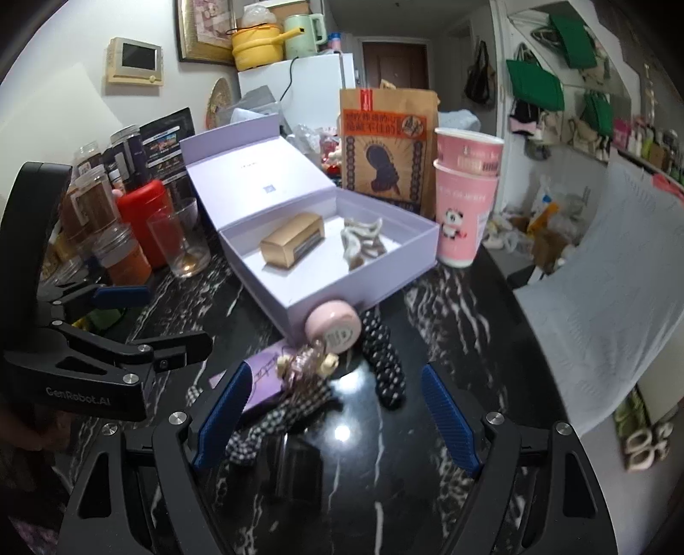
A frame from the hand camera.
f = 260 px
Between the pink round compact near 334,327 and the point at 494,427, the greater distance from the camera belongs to the pink round compact near 334,327.
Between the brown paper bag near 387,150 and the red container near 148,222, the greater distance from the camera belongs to the brown paper bag.
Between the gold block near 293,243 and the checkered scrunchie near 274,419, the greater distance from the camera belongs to the gold block.
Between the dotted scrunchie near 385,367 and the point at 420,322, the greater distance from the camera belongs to the point at 420,322.
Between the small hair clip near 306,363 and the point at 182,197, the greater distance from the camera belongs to the point at 182,197.
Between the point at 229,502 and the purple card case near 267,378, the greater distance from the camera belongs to the purple card case near 267,378.
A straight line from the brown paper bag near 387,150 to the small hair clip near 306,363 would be 13 inches long.
